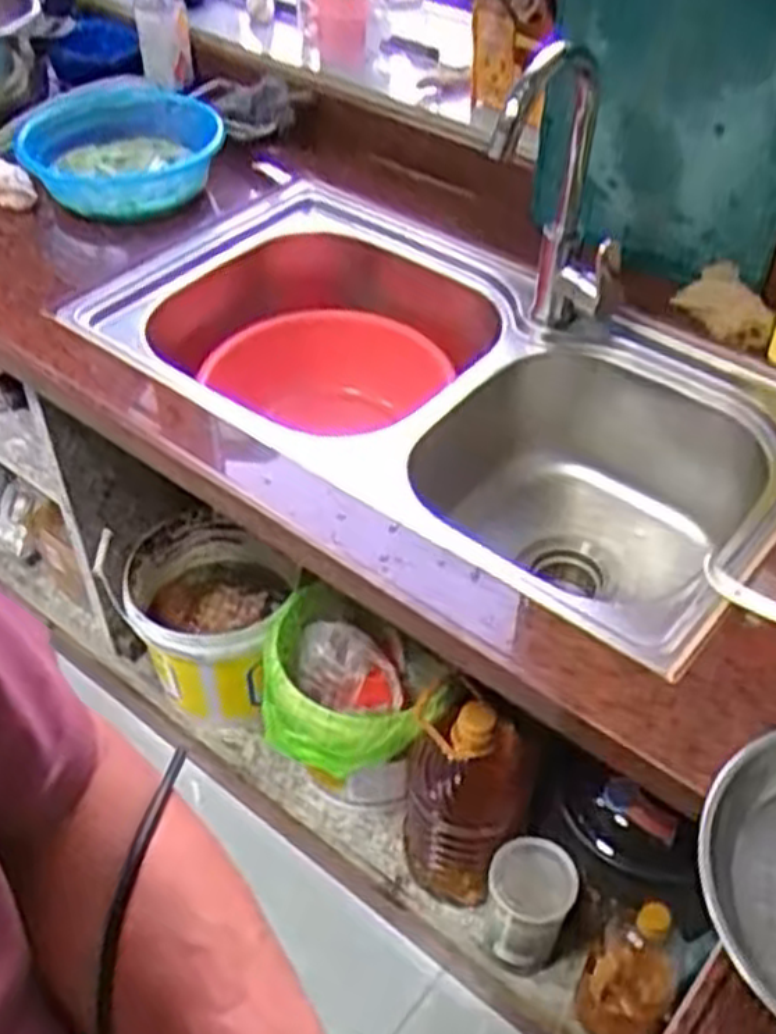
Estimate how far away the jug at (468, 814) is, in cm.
130.0
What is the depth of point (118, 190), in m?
1.153
